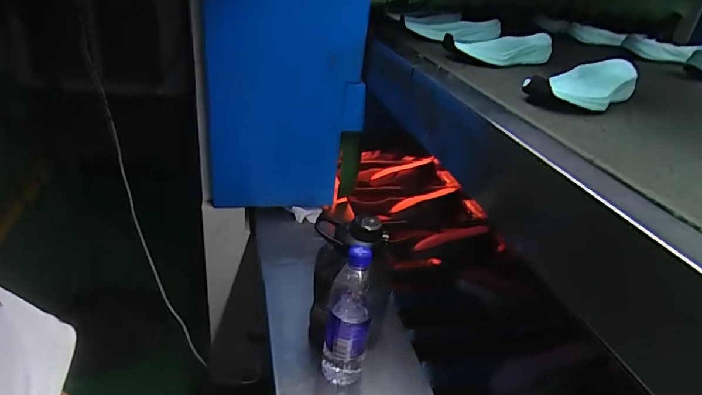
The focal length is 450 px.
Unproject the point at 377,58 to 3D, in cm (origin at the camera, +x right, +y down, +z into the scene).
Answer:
(4.8, -25.6, 86.3)

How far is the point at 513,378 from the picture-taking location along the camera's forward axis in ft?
2.520

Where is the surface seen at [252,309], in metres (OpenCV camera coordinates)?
(-0.281, 0.317, 1.246)

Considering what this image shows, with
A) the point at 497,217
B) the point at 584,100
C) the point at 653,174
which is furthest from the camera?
the point at 497,217

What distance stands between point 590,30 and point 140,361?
148.7 centimetres

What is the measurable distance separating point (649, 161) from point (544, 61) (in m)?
0.422

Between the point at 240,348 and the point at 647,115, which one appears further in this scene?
the point at 240,348

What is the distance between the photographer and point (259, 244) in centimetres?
100.5

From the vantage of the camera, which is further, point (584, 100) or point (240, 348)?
point (240, 348)

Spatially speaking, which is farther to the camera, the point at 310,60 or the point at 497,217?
the point at 310,60

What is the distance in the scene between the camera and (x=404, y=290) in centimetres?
98.4

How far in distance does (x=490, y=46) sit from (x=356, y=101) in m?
0.280

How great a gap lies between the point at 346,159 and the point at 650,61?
2.211 ft

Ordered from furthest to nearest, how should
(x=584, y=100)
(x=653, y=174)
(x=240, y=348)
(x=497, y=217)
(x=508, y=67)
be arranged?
(x=240, y=348), (x=508, y=67), (x=497, y=217), (x=584, y=100), (x=653, y=174)

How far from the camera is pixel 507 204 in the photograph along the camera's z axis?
627 mm

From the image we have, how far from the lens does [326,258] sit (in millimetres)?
711

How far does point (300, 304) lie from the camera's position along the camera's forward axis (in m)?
0.849

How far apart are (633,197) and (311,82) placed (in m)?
0.855

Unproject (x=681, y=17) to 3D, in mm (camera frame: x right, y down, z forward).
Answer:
(762, -413, 1117)

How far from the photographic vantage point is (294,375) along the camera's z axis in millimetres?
687

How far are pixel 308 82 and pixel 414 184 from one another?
47.4 centimetres

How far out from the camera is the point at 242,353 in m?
1.295

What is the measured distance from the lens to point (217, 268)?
1205 mm
